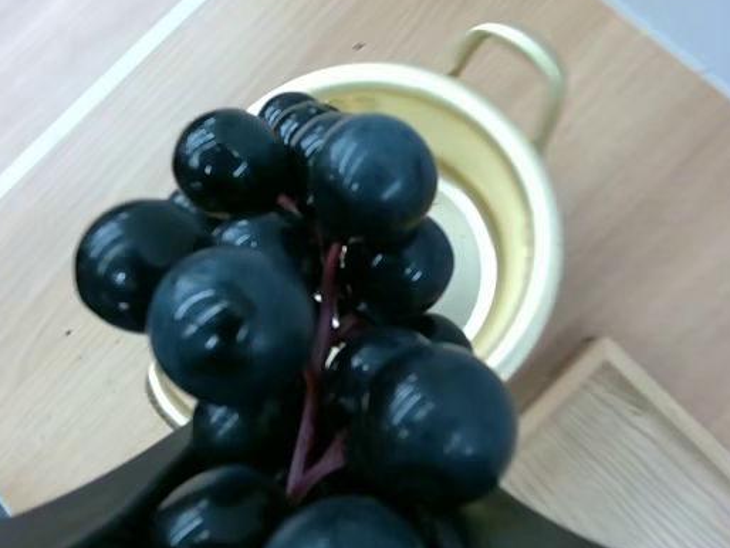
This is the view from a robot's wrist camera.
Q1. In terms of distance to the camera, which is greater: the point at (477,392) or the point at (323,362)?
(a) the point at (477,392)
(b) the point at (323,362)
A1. (b)

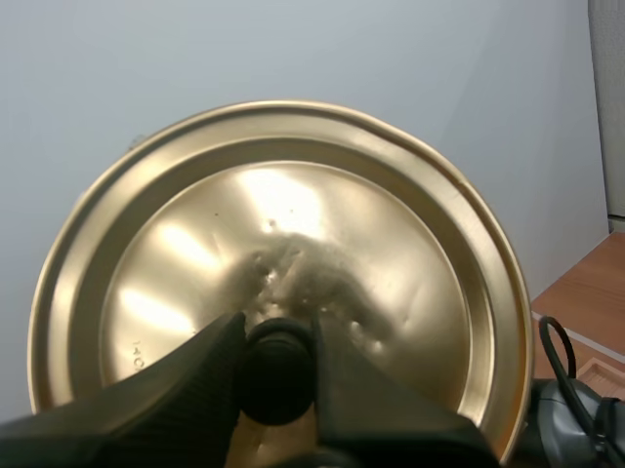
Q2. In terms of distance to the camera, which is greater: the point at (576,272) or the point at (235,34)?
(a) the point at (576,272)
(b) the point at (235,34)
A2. (a)

